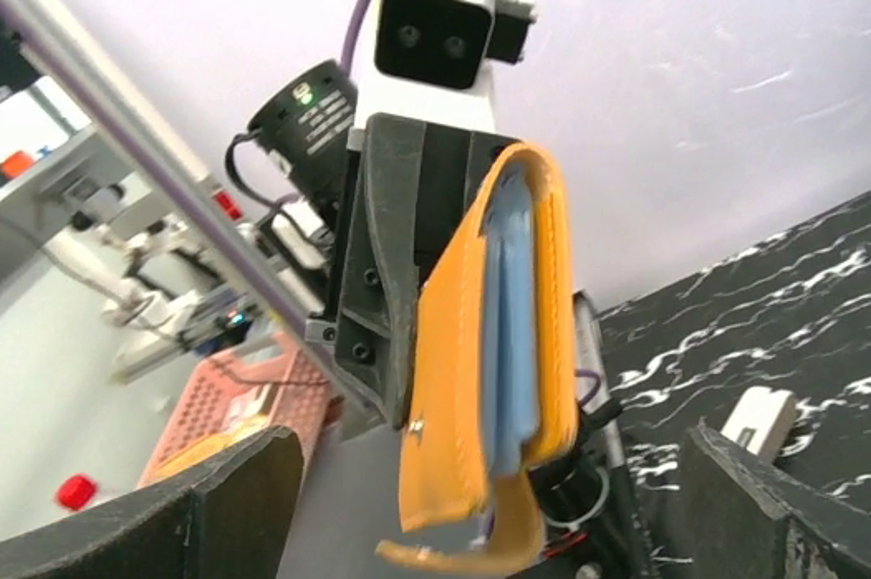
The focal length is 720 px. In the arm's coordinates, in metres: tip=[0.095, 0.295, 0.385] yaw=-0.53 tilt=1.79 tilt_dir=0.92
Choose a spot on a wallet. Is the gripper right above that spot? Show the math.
Wallet: pixel (494, 414)
Going straight down, the gripper lands at: (485, 439)
Offset right in the image ≈ 0.003 m
Offset up in the image ≈ 0.004 m
Image right, in the arm's axes = (cos(yaw), sin(yaw)) = (cos(-0.53), sin(-0.53)) = (0.863, -0.506)
Image up, in the arm's axes = (-sin(yaw), cos(yaw)) = (0.506, 0.863)
Move = offset right * image right + offset up * image up = 0.003 * (0.863, -0.506) + 0.004 * (0.506, 0.863) = (0.005, 0.002) m
Target = tip + move = (0.095, 0.295) + (0.005, 0.002) = (0.100, 0.297) m
Distance to move = sqrt(0.005^2 + 0.002^2) = 0.005 m
Lined up (within 0.02 m)? 0.005 < 0.02, so yes
